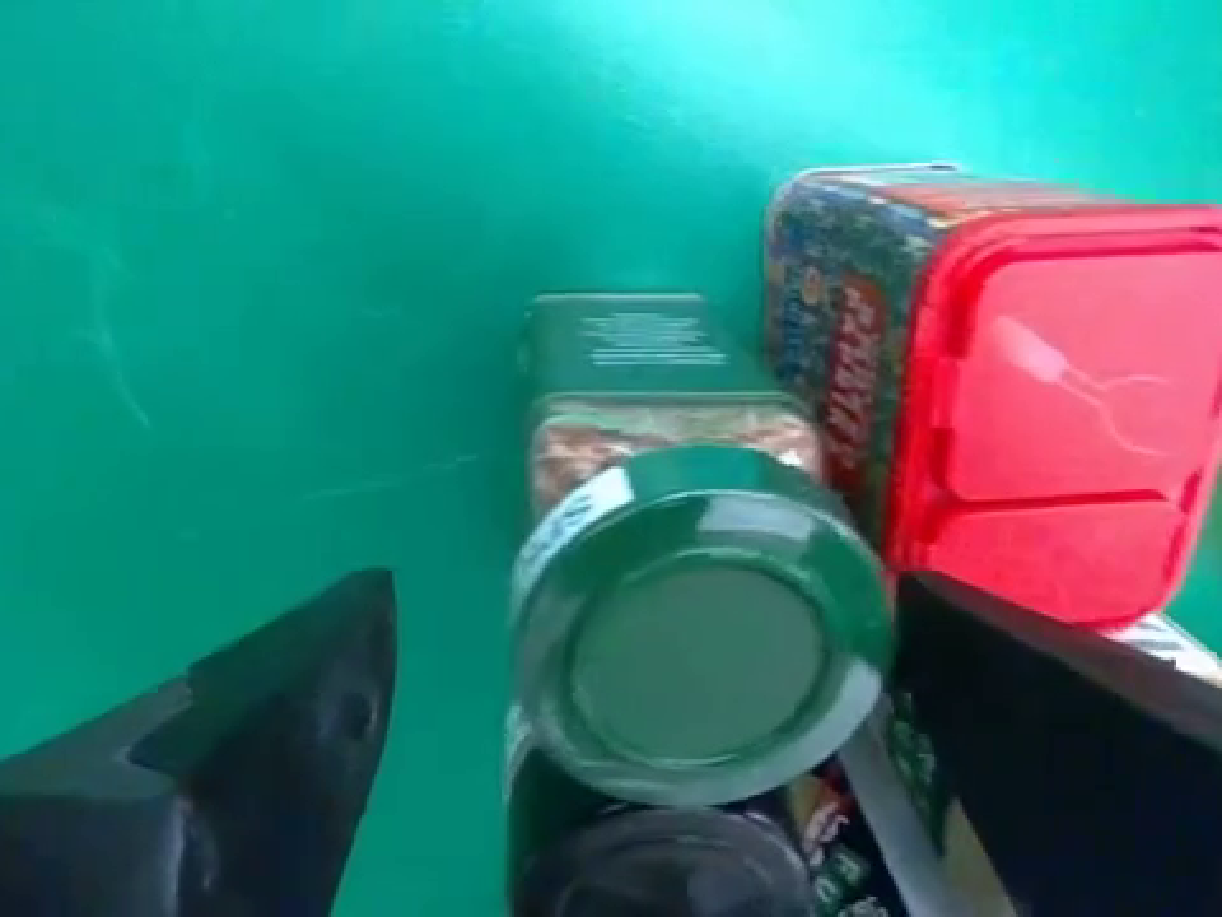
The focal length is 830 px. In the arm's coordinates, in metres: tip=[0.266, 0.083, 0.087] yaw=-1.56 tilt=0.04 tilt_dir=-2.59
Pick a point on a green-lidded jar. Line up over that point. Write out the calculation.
Green-lidded jar: at (698, 622)
Spot straight below the gripper: (653, 603)
Offset right in the picture ≈ 0.004 m
Offset up in the picture ≈ 0.006 m (as if seen from straight overhead; perspective puts the point's pixel below the landing spot)
Picture right, in the arm's axes = (cos(yaw), sin(yaw)) = (cos(-1.56), sin(-1.56)) = (0.011, -1.000)
Picture up, in the arm's axes = (-sin(yaw), cos(yaw)) = (1.000, 0.011)
Move = offset right × picture right + offset up × picture up = 0.004 × (0.011, -1.000) + 0.006 × (1.000, 0.011) = (0.006, -0.004) m
Target = tip + move = (0.266, 0.083) + (0.006, -0.004) = (0.272, 0.079) m
Distance to move = √(0.006² + (-0.004)²) = 0.007 m
Lined up already (within 0.02 m)? 0.007 < 0.02, so yes
